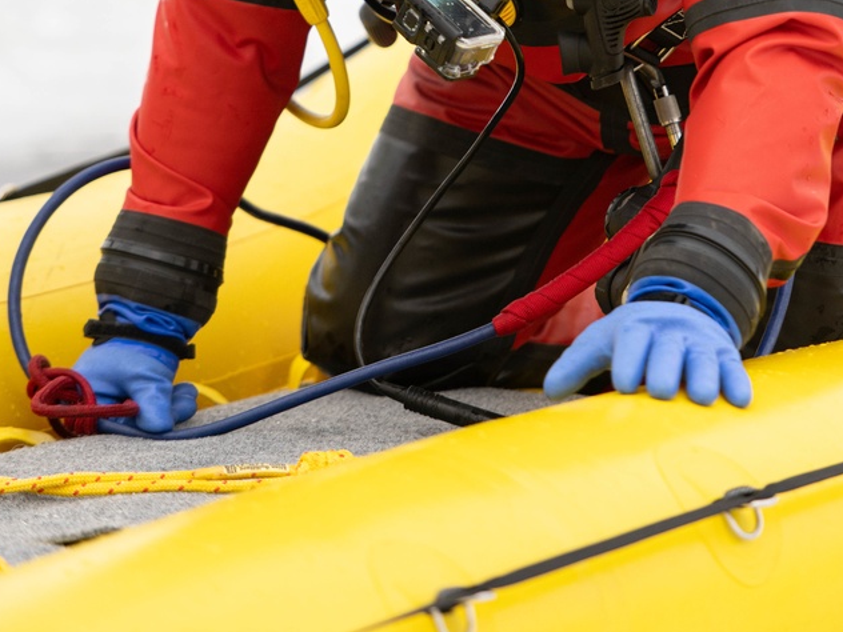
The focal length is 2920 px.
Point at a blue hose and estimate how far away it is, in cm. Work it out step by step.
Position in the image: (290, 395)
Edge pixels: (8, 306), (770, 354)
Apparent span = sqrt((770 - 8)^2 + (354 - 306)^2) = 764 px
Real span ≈ 71.1 cm
Distance = focal length * real span / apparent span = 2920 * 71.1 / 764 = 271.7 cm
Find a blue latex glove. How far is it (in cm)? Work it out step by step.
Position in the image: (659, 351)
Edge pixels: (563, 351), (738, 351)
Apparent span = 738 - 563 = 175 px
Real span ≈ 14.3 cm
Distance = focal length * real span / apparent span = 2920 * 14.3 / 175 = 238.6 cm
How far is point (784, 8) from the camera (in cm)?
248.2
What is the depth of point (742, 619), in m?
2.324
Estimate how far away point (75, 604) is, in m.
2.065
